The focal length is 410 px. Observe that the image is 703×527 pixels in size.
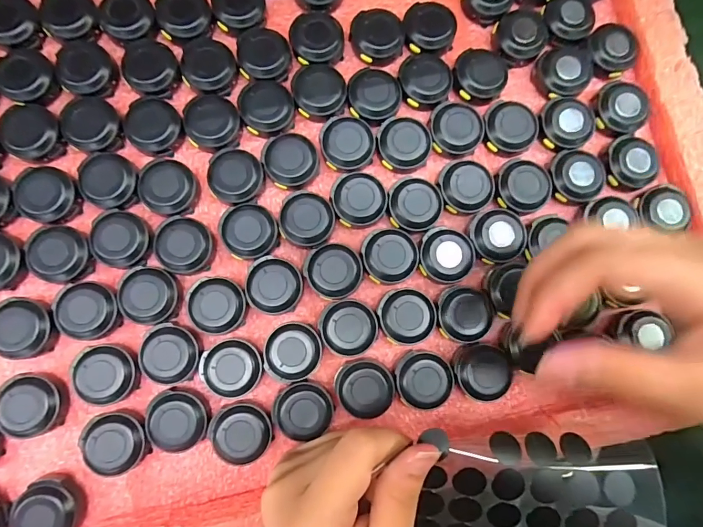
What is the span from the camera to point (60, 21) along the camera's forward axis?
22.0 cm

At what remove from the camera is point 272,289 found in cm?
20.9

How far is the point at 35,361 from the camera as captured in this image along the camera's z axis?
0.679 ft

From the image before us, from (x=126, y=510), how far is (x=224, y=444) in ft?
0.202

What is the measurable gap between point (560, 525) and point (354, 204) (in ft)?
0.561

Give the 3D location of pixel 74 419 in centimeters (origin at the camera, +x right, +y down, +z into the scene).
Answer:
(-14.1, 7.9, 20.6)

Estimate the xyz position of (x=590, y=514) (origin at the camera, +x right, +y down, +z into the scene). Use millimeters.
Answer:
(99, 104, 169)

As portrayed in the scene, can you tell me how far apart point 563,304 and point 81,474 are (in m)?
0.236

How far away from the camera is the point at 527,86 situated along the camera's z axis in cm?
23.9

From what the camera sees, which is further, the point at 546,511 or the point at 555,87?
the point at 555,87

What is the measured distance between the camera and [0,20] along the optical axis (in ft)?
0.717

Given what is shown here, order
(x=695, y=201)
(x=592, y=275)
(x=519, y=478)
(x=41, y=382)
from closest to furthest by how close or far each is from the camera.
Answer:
(x=592, y=275)
(x=519, y=478)
(x=41, y=382)
(x=695, y=201)

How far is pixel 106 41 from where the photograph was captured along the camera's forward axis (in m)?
0.228

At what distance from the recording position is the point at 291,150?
0.713 feet

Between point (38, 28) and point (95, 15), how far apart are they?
0.103 feet

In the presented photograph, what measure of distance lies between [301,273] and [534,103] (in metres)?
0.165

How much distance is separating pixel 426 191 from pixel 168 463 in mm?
193

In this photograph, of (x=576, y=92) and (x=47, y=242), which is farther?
(x=576, y=92)

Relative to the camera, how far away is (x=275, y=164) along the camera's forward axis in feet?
0.710

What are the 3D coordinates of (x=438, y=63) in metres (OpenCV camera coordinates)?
(0.049, -0.111, 0.227)

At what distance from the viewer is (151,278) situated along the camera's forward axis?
0.680ft

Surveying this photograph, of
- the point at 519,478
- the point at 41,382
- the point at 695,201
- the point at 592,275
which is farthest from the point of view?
the point at 695,201

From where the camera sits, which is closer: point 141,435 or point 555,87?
point 141,435
